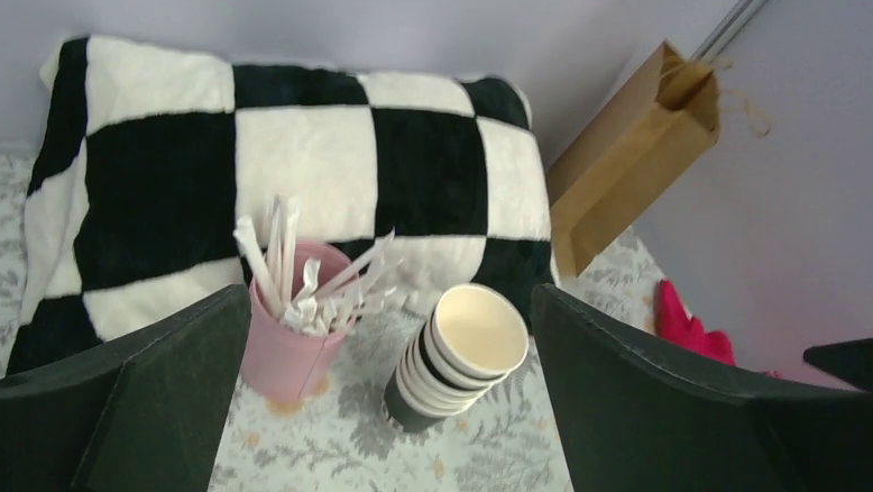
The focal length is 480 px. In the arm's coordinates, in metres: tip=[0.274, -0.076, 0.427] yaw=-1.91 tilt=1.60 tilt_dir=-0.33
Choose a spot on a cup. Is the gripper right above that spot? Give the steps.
Cup: at (290, 357)
Going straight down, the gripper lands: below the image
Error right in the image ≈ -0.002 m
Error up in the image ≈ 0.124 m
Image right, in the arm's axes = (cos(yaw), sin(yaw)) = (cos(-1.91), sin(-1.91)) = (-0.333, -0.943)
Image up, in the arm's axes = (-sin(yaw), cos(yaw)) = (0.943, -0.333)
Move = error right × image right + error up × image up = -0.002 × (-0.333, -0.943) + 0.124 × (0.943, -0.333) = (0.118, -0.039) m
New position = tip + move = (0.274, -0.076) + (0.118, -0.039) = (0.392, -0.115) m
Distance to move = √(0.118² + (-0.039)²) = 0.124 m
Lined up (within 0.02 m)? 0.124 ≥ 0.02, so no
